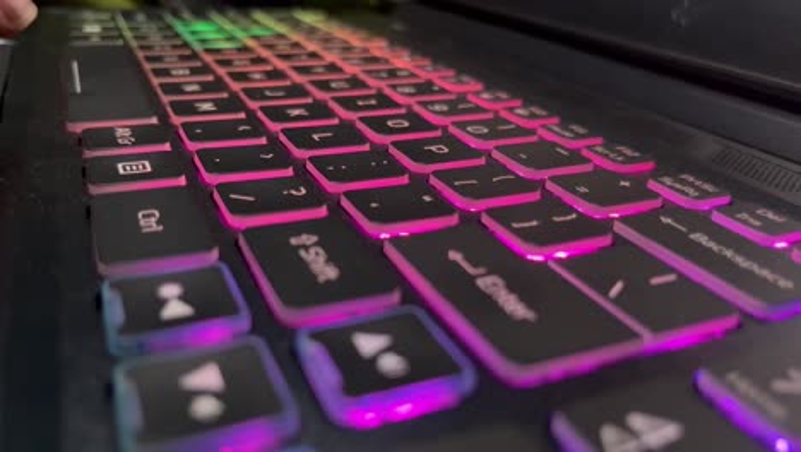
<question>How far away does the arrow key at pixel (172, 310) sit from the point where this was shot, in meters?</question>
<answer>Approximately 0.102 m.</answer>
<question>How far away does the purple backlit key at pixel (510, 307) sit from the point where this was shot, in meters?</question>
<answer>Approximately 0.108 m.</answer>
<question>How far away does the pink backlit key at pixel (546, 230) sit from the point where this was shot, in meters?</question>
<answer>Approximately 0.125 m.</answer>
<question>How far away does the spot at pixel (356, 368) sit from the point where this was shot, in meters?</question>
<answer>Approximately 0.097 m.</answer>
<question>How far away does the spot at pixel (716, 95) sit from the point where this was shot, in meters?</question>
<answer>Approximately 0.168 m.</answer>
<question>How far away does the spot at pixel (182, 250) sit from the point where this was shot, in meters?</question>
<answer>Approximately 0.114 m.</answer>
